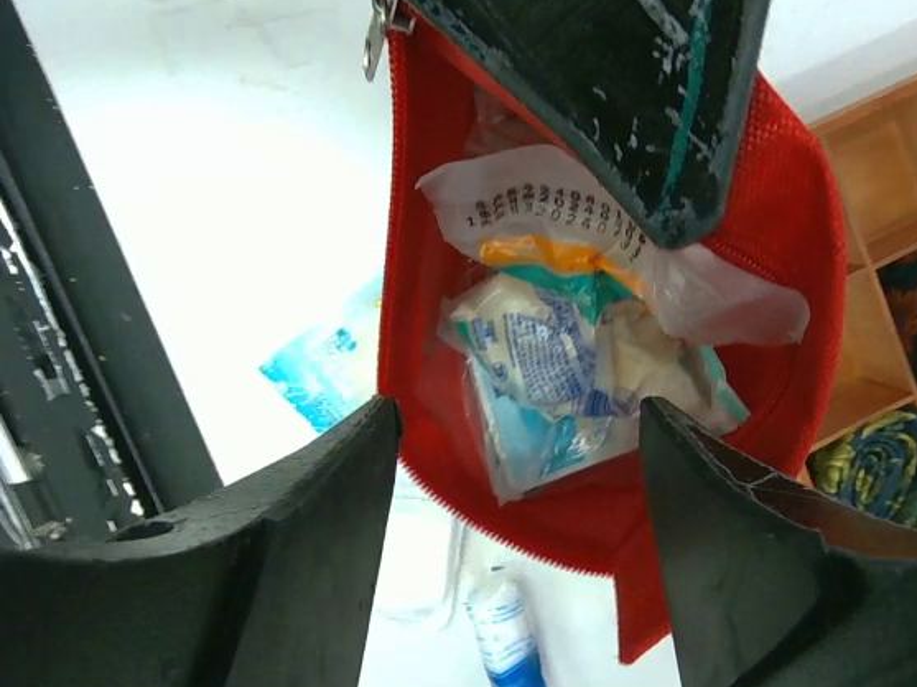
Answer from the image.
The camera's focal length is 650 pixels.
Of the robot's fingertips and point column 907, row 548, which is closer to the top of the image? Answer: the robot's fingertips
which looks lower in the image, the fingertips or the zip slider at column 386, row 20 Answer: the fingertips
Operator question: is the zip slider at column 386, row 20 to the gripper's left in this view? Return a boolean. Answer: true
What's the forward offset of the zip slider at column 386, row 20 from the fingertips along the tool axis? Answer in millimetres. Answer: 21
